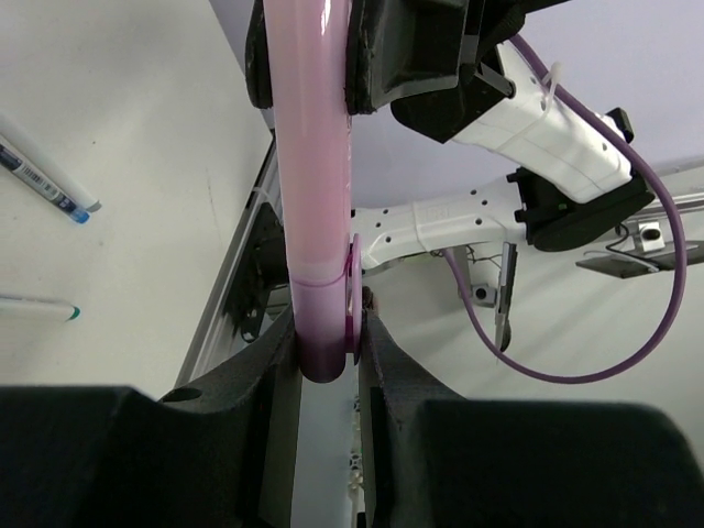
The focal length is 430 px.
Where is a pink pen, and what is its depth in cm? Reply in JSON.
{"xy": [306, 30], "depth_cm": 7.4}
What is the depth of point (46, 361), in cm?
28.5
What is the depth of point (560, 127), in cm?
31.5
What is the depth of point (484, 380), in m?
1.521
